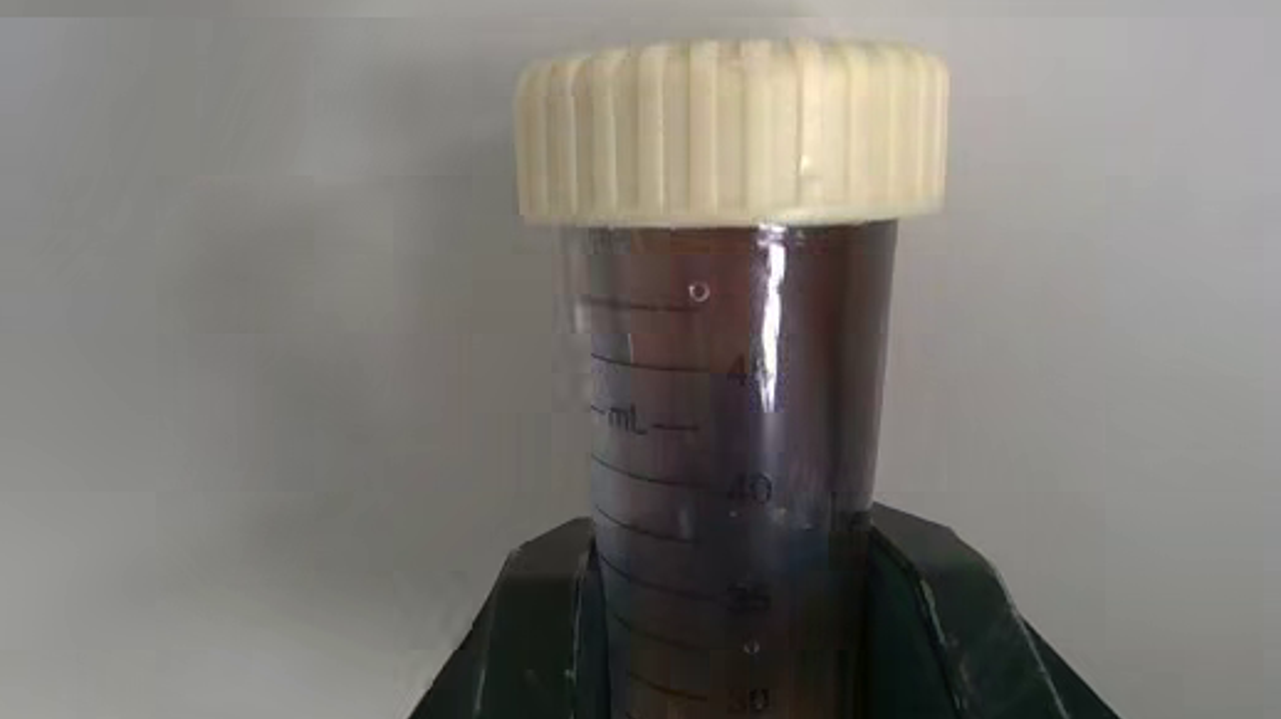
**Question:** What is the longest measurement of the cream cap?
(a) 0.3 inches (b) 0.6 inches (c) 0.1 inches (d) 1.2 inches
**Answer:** d

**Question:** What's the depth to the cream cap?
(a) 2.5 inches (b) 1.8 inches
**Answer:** a

